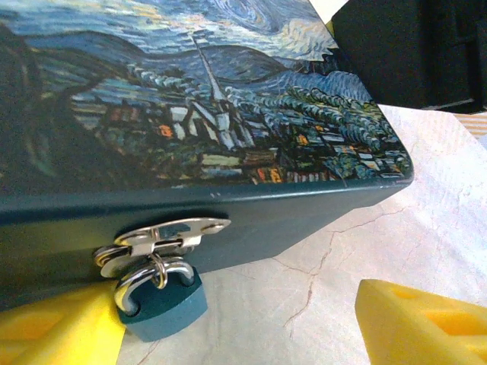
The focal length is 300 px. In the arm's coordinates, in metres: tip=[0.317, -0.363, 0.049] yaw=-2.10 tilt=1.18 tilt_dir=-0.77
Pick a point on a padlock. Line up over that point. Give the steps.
Padlock: at (163, 305)
Spot straight below the gripper: (201, 318)
Offset right in the picture ~ -0.023 m
Offset up in the picture ~ -0.005 m (measured parallel to the ground, though from here the point appears above the landing spot)
Picture right, in the arm's axes = (cos(yaw), sin(yaw)) = (cos(-2.10), sin(-2.10)) = (-0.505, -0.863)
Picture up, in the arm's axes = (-sin(yaw), cos(yaw)) = (0.863, -0.505)
Move = offset right * picture right + offset up * picture up = -0.023 * (-0.505, -0.863) + (-0.005) * (0.863, -0.505) = (0.007, 0.022) m
Target = tip + move = (0.317, -0.363) + (0.007, 0.022) = (0.324, -0.341) m
Distance to move = sqrt(0.007**2 + 0.022**2) = 0.023 m
Lined up already (within 0.02 m)? 0.023 >= 0.02, so no
